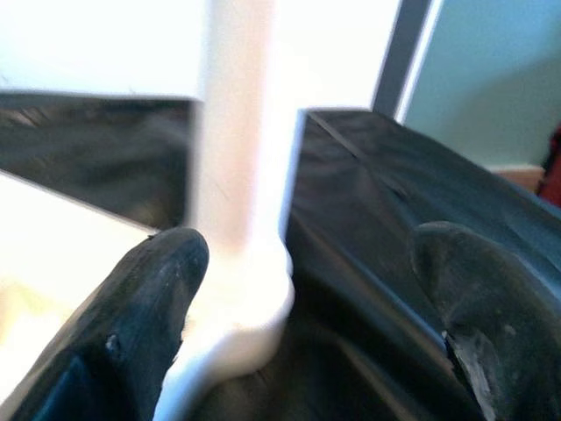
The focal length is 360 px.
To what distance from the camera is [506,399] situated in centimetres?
6.5

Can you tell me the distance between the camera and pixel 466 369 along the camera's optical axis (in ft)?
0.253

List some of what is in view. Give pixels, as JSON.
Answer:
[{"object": "leg", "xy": [237, 174]}]

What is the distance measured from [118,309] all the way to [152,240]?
2.4cm

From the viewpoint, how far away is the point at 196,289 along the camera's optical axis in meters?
0.093

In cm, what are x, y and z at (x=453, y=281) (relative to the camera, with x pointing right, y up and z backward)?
(3.8, -1.7, -7.9)

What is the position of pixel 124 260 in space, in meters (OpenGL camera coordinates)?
(-0.033, -0.012, -0.076)

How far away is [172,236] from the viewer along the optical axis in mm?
86

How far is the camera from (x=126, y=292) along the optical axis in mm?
64

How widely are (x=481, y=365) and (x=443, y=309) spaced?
1.5 cm

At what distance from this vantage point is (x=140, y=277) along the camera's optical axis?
0.223 feet

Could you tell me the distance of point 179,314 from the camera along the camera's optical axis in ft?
0.258

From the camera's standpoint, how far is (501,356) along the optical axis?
0.212ft
